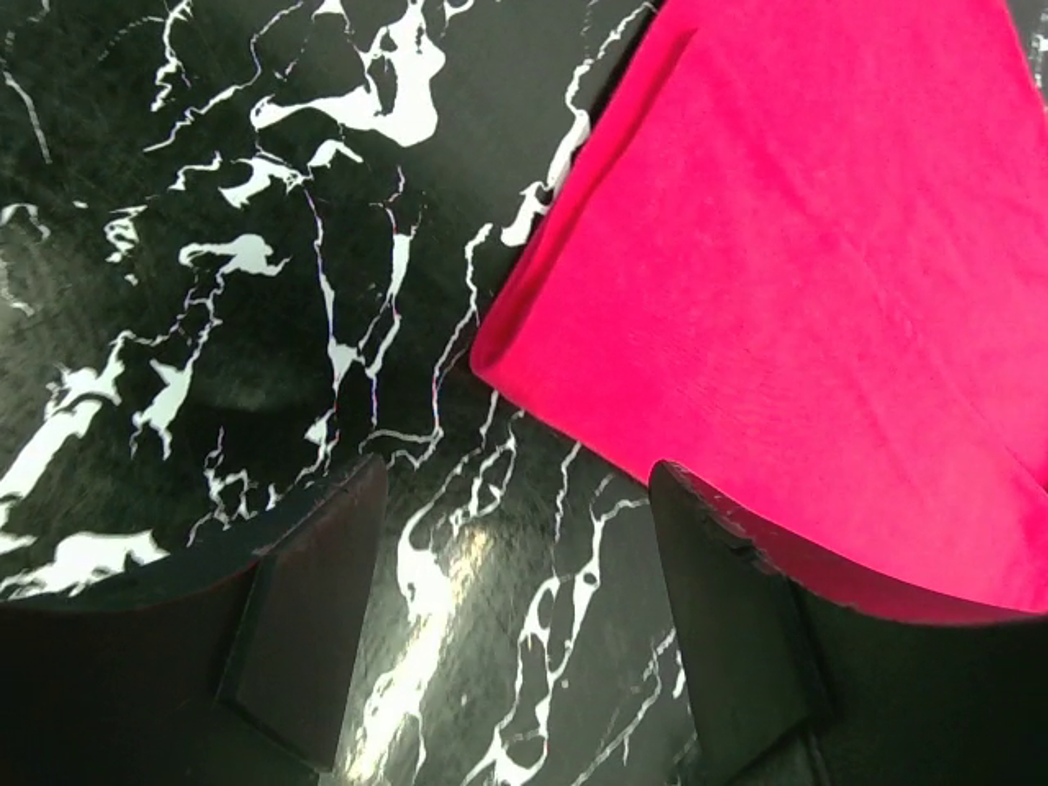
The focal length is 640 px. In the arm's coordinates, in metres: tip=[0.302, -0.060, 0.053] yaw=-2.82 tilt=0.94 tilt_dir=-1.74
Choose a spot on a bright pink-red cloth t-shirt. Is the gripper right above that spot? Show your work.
Bright pink-red cloth t-shirt: at (776, 290)
Spot straight below the gripper: (435, 454)
Offset right in the picture ≈ 0.149 m
Offset up in the picture ≈ 0.057 m
Picture right, in the arm's axes = (cos(yaw), sin(yaw)) = (cos(-2.82), sin(-2.82)) = (-0.949, -0.316)
Picture up, in the arm's axes = (-sin(yaw), cos(yaw)) = (0.316, -0.949)
Move = offset right × picture right + offset up × picture up = 0.149 × (-0.949, -0.316) + 0.057 × (0.316, -0.949) = (-0.123, -0.101) m
New position = tip + move = (0.302, -0.060) + (-0.123, -0.101) = (0.179, -0.161) m
Length of the move = √((-0.123)² + (-0.101)²) = 0.159 m
Lined up (within 0.02 m)? 0.159 ≥ 0.02, so no
